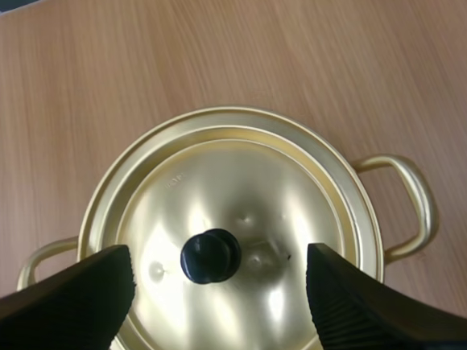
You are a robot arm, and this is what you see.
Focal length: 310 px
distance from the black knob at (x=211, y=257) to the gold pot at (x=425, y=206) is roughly 101 mm
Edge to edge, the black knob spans 30 mm.
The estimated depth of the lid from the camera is 180 mm.
